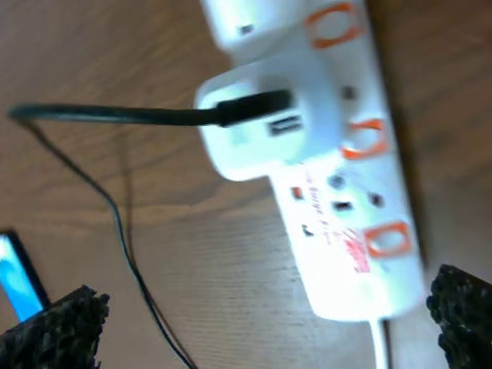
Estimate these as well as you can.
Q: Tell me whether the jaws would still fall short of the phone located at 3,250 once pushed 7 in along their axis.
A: Yes
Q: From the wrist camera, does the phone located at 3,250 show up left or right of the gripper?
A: Left
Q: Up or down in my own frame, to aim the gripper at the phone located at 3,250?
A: Down
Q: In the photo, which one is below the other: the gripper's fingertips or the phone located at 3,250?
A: The gripper's fingertips
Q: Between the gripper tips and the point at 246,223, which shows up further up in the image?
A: The point at 246,223
